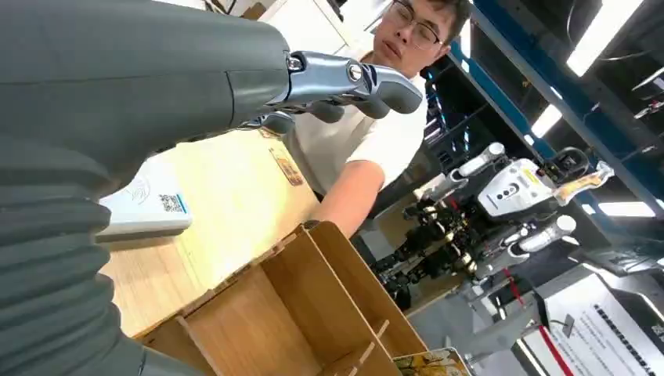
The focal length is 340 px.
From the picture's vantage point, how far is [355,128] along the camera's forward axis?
867mm

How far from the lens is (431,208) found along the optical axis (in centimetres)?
224.4

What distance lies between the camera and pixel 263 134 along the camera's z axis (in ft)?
2.20

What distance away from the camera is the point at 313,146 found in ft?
3.05

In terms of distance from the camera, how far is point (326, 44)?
0.65 m

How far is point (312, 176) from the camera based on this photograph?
0.96 m
